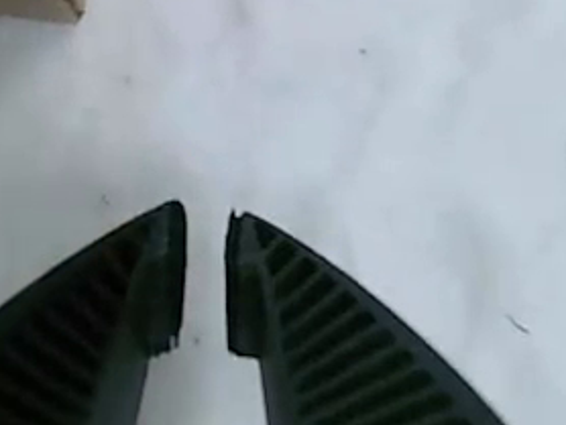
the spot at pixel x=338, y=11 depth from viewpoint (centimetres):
16.8
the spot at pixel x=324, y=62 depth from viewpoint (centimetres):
16.8
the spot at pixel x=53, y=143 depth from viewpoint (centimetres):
16.1
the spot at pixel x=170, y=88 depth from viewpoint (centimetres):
16.4
